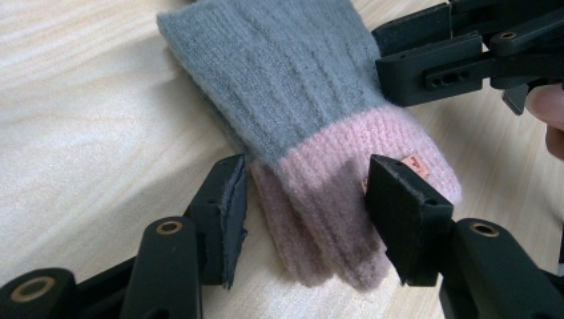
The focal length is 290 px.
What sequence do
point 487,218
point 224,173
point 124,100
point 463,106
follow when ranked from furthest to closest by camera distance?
point 463,106, point 487,218, point 124,100, point 224,173

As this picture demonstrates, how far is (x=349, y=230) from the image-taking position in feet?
0.322

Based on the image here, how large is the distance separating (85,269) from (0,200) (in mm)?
32

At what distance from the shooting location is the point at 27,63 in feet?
0.328

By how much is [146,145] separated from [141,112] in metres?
0.014

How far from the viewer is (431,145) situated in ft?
0.397

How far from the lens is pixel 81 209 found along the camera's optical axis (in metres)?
0.094

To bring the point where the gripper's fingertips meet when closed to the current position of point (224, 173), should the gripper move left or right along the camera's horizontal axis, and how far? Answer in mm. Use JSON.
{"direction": "left", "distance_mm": 26}

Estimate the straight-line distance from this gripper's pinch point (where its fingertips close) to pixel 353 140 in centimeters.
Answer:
2.7

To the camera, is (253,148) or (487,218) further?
(487,218)

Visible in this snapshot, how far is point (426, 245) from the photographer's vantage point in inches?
2.74

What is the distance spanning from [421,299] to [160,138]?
140mm

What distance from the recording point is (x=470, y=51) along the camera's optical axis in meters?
0.116

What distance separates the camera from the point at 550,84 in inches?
4.81

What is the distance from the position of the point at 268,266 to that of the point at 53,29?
121mm

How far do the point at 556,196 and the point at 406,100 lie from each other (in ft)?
0.629

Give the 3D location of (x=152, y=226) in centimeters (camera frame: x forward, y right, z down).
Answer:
(6.6, -3.0, 1.5)

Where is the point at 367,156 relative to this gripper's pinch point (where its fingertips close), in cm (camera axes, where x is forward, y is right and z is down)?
(0.8, 2.7, -0.9)

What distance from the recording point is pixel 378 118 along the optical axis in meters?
0.128

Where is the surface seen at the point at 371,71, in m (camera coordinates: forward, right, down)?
(0.143, 0.044, -0.044)

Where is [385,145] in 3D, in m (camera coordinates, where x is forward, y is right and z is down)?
(0.124, 0.044, -0.006)

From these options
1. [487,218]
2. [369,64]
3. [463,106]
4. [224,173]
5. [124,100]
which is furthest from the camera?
[463,106]

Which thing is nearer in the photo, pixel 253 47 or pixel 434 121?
pixel 253 47

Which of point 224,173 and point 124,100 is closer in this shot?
point 224,173

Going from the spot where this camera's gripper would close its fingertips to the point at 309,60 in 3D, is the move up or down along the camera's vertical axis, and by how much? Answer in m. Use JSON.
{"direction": "up", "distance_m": 0.051}

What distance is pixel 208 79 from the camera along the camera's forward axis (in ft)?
0.375

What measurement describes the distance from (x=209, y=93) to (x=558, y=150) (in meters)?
0.185
